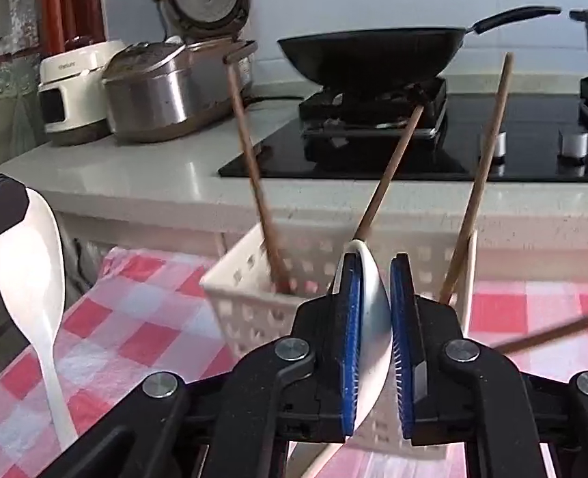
[INFO] pixel column 340, row 122 distance from lens: 619 millimetres
[INFO] depth of pixel column 252, row 310: 240 millimetres
[INFO] deeper object, pixel column 567, row 339 vs pixel column 130, row 441: pixel column 567, row 339
[INFO] depth diff pixel column 482, row 226 - pixel column 266, row 338: 120 millimetres
